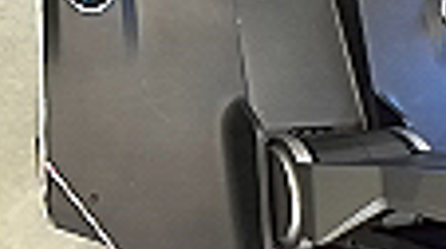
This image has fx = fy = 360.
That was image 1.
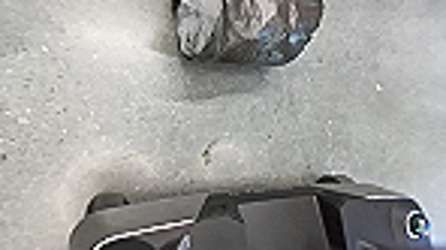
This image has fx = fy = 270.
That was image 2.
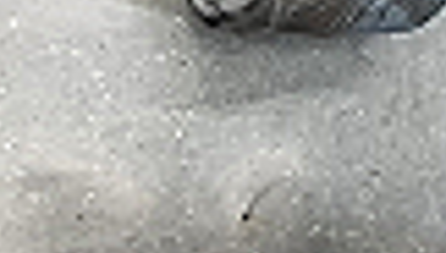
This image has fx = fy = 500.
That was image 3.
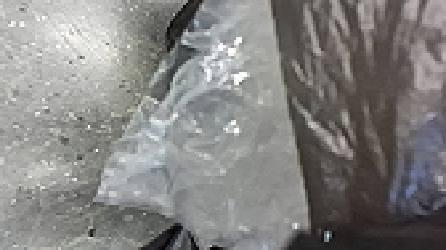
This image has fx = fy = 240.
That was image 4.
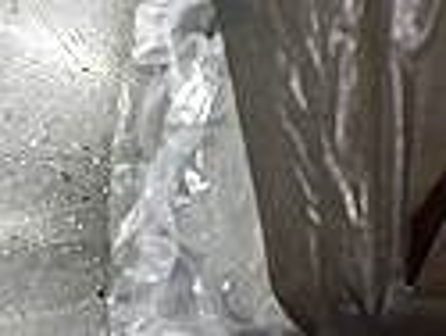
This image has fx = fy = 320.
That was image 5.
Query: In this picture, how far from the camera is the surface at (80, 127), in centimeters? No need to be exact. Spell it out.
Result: eighteen centimetres
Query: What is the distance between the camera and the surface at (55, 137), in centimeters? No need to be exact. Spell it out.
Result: seventeen centimetres
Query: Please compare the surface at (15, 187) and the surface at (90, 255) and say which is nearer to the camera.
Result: the surface at (15, 187)
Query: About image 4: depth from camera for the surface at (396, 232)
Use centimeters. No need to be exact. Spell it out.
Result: twelve centimetres
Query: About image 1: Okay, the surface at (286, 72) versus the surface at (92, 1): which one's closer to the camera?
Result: the surface at (92, 1)
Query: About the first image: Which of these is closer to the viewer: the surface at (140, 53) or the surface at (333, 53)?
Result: the surface at (140, 53)
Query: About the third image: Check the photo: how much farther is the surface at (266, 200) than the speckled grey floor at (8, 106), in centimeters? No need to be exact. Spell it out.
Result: eight centimetres
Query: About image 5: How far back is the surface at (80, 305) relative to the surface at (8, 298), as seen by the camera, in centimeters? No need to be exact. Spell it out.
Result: three centimetres
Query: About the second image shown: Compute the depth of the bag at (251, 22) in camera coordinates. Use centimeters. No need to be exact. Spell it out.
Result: fifty-five centimetres
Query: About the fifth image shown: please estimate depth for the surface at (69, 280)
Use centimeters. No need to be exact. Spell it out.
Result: nineteen centimetres
